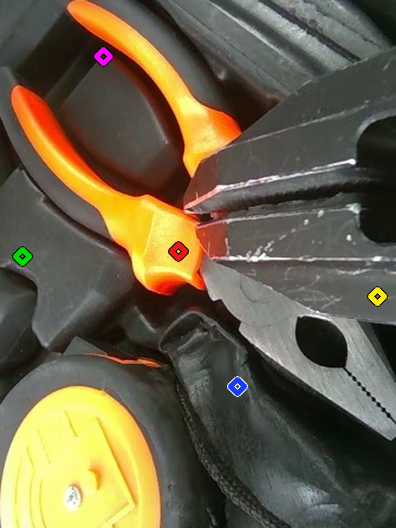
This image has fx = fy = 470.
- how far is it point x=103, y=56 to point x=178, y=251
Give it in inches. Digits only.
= 3.0
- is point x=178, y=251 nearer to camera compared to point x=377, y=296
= No
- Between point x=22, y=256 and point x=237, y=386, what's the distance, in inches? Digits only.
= 2.9
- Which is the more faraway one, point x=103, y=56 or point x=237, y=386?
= point x=103, y=56
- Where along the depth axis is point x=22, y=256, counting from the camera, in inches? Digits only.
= 5.2
